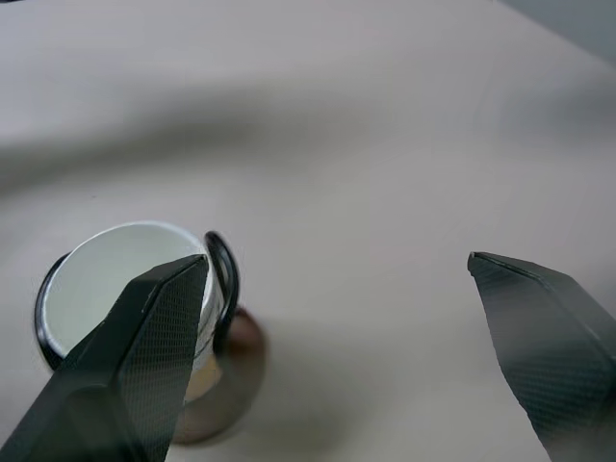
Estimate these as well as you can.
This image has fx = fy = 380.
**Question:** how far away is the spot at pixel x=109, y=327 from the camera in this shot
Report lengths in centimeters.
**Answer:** approx. 6.5 cm

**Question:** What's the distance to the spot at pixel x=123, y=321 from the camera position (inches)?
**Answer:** approx. 2.6 in

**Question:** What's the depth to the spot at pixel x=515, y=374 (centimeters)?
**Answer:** approx. 8.0 cm

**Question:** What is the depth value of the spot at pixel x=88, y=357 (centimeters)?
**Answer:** approx. 6.0 cm

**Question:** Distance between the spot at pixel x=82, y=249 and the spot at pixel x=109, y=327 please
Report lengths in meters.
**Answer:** approx. 0.100 m

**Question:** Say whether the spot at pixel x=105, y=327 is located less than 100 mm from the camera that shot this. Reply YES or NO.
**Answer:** YES

